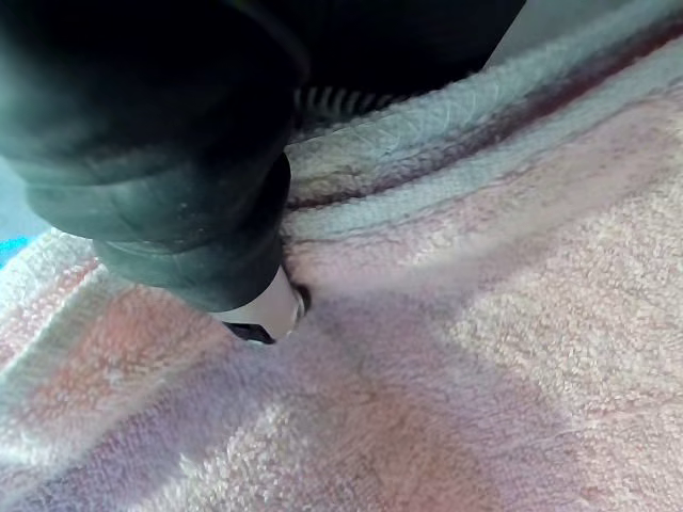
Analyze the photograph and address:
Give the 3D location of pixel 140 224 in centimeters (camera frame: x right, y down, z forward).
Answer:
(-4.0, -0.9, 6.7)

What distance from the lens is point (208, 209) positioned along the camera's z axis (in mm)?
68

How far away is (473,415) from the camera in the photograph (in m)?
0.114

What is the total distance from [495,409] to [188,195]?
0.388 feet

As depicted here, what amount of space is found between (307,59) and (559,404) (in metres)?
0.133

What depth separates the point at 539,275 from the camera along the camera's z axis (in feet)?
0.379

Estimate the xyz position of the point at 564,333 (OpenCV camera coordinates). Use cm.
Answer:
(8.3, 2.4, 11.5)

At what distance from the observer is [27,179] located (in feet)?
0.190

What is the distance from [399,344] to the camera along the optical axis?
116 millimetres

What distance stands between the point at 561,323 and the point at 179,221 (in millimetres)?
127

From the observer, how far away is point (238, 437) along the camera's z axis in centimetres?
10.7

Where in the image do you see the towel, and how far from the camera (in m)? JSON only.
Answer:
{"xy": [480, 352], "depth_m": 0.116}

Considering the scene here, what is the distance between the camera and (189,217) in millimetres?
68

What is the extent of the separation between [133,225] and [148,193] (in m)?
0.011

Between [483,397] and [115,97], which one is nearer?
[115,97]

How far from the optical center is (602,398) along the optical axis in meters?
0.114

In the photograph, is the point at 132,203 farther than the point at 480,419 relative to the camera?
No

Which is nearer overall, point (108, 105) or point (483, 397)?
point (108, 105)
